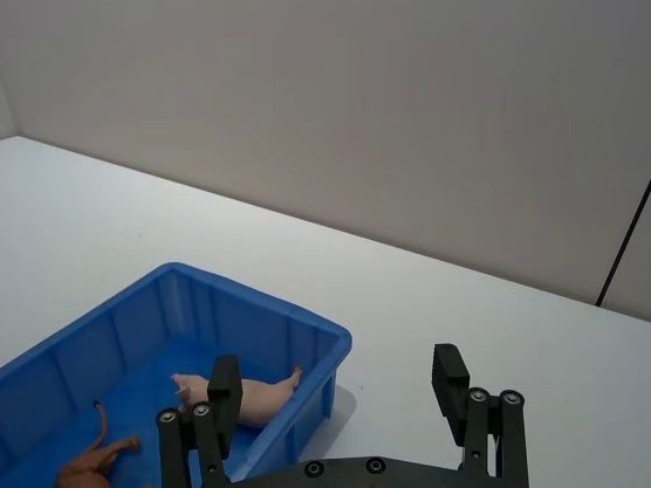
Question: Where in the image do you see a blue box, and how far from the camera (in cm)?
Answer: x=303, y=330, 33.7 centimeters

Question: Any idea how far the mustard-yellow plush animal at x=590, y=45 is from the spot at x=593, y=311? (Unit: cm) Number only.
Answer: not in this picture

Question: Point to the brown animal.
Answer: x=93, y=483

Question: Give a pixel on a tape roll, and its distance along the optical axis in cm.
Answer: not in this picture

